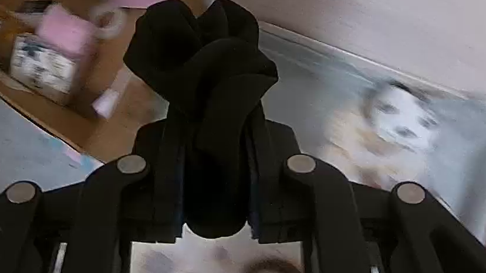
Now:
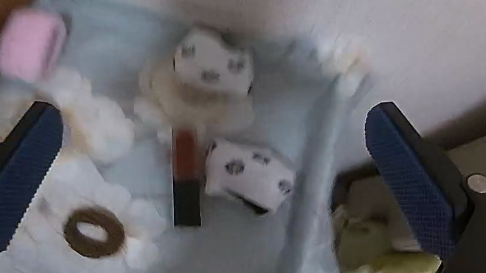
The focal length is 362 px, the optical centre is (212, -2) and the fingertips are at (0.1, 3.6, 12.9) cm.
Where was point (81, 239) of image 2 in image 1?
out of view
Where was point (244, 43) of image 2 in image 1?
[425, 99]
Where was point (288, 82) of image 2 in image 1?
[457, 137]
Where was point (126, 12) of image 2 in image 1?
[315, 61]
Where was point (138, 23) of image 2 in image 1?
[322, 71]
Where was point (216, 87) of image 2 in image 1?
[408, 142]
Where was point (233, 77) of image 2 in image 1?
[421, 132]
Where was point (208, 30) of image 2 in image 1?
[399, 87]
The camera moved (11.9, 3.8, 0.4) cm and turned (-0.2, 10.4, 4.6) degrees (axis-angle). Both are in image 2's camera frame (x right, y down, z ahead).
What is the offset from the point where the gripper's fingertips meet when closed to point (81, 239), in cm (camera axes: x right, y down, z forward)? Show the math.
Match in image 1: out of view, so can't triangulate
Estimated depth: about 22.5 cm
Right of the camera: about -10.3 cm
Down from the camera: about 19.1 cm
Offset = (right, down, depth) - fingertips = (-10.3, 19.1, 22.5) - (0.1, 3.6, 12.9) = (-10.4, 15.5, 9.6) cm
Would the fingertips close on that exact spot? no
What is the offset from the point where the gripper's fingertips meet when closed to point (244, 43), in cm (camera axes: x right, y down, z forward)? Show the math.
Match in image 1: (425, 99)
Lens distortion: too large to triangulate
Estimated depth: about 28.8 cm
Right of the camera = (x - centre x) * depth / focal length = (244 - 212) * 28.8 / 362 = 2.5 cm
Down from the camera = (y - centre y) * depth / focal length = (43 - (-2)) * 28.8 / 362 = 3.6 cm
Offset = (right, down, depth) - fingertips = (2.5, 3.6, 28.8) - (0.1, 3.6, 12.9) = (2.4, 0.0, 15.9) cm
Would the fingertips close on that exact spot? no
